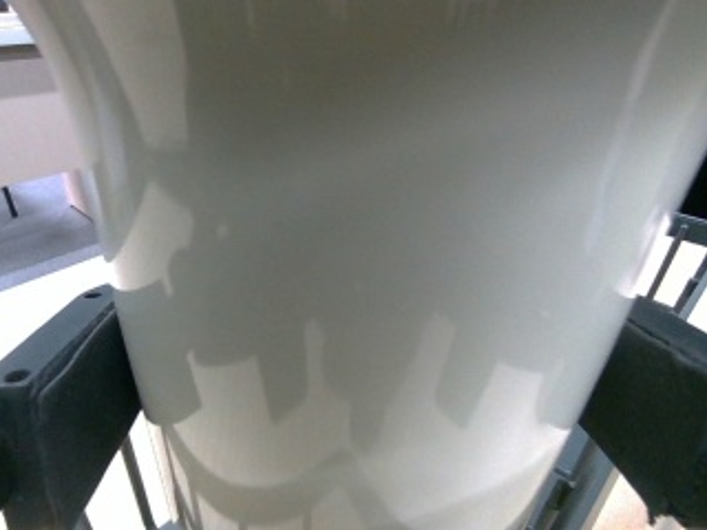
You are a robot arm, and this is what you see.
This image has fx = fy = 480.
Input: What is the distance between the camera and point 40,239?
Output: I'd estimate 1.70 metres.
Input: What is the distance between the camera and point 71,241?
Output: I'd estimate 1.70 metres.
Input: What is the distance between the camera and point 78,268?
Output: I'd estimate 0.34 metres.
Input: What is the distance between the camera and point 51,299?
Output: I'd estimate 0.31 metres.
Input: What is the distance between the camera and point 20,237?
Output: I'd estimate 1.70 metres.
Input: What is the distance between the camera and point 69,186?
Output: I'd estimate 1.85 metres.
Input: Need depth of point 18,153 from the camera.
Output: I'd estimate 1.24 metres.
